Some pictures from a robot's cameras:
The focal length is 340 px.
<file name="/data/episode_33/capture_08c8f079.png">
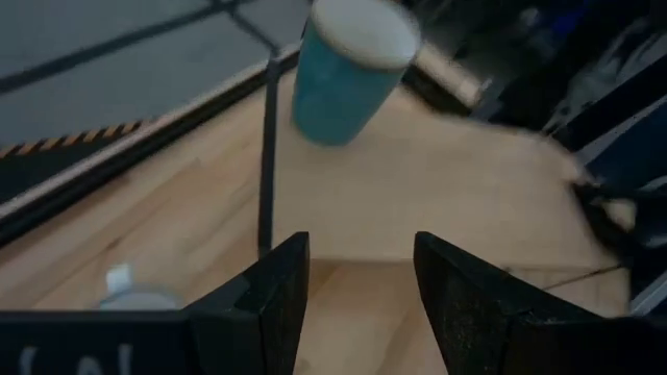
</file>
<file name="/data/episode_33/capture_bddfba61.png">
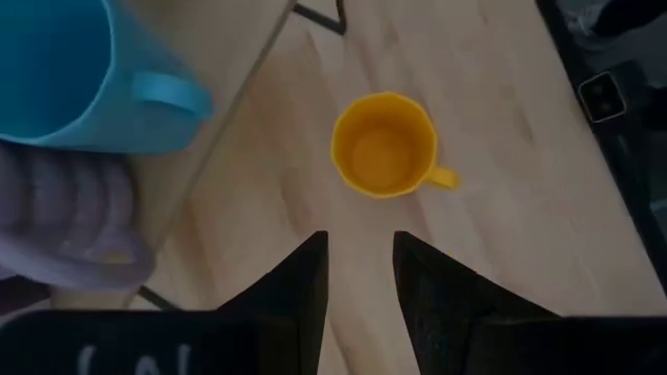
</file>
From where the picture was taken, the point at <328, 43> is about 39.1 cm away.
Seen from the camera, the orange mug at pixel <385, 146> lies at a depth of 37.3 cm.
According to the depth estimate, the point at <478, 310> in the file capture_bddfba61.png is 5.9 cm from the camera.
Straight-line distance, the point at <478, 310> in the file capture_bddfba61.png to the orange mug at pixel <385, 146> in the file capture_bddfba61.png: 32.2 cm.
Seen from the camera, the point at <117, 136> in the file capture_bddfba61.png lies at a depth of 17.8 cm.
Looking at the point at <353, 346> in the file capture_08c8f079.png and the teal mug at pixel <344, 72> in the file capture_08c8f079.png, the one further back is the point at <353, 346> in the file capture_08c8f079.png.
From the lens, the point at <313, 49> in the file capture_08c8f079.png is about 25.9 cm away.
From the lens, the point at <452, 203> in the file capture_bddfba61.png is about 36.4 cm away.
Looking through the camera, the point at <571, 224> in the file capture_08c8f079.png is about 42.1 cm away.
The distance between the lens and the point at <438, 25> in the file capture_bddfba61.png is 37.8 cm.
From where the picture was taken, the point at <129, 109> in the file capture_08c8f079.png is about 137.4 cm away.
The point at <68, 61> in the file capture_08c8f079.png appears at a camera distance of 138.1 cm.
